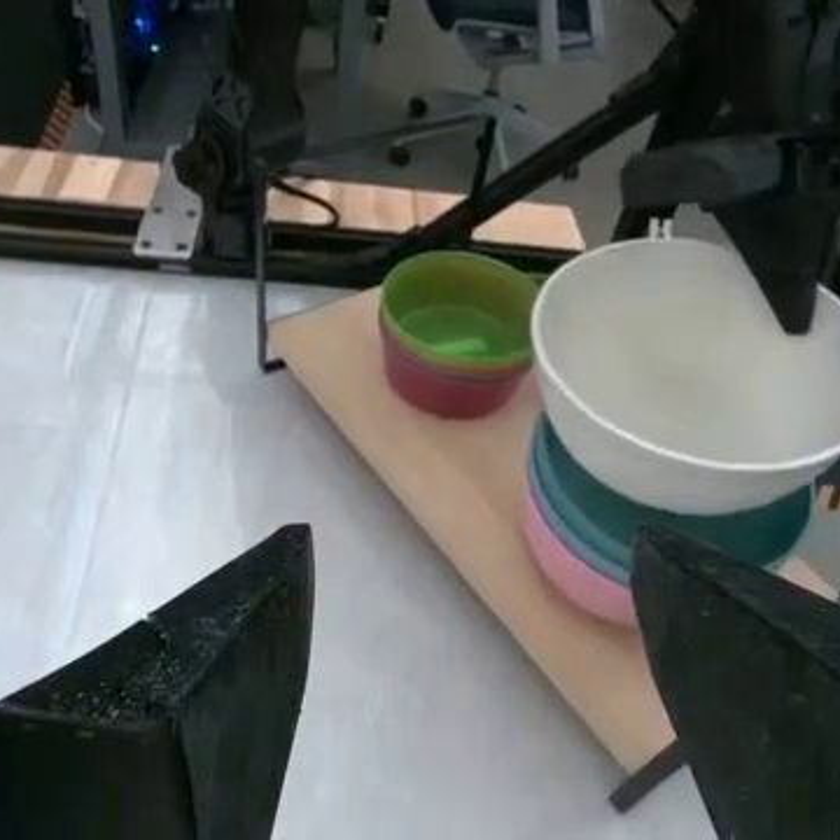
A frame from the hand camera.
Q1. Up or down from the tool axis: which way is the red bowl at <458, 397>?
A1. Down.

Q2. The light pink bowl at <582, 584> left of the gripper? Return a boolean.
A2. False

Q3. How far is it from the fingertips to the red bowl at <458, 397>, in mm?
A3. Approx. 426 mm.

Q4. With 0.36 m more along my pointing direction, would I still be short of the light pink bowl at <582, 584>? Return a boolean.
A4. False

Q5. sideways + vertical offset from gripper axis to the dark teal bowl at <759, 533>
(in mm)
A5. 168 mm to the right, 125 mm down.

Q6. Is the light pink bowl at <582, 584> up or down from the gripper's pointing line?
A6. Down.

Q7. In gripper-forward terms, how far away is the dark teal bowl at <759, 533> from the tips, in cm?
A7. Approx. 24.6 cm.

